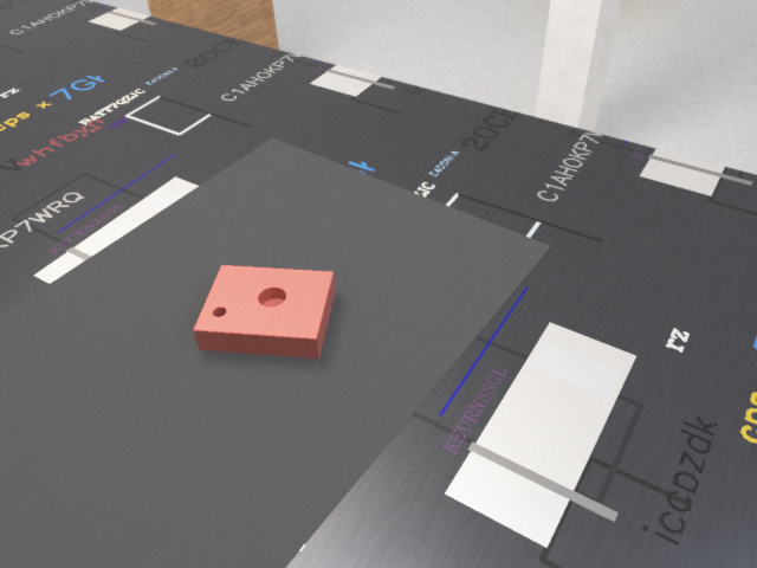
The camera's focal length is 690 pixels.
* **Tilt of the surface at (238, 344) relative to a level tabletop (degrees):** 90°
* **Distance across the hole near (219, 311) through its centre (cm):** 0.9 centimeters
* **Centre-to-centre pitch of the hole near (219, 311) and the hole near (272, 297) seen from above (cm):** 3.6 centimeters
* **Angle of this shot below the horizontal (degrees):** 43°
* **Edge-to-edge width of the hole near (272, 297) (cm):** 1.9 centimeters
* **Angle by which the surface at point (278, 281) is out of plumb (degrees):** 89°
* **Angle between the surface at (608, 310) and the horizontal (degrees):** 0°
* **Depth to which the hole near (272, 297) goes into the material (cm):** 1.1 centimeters
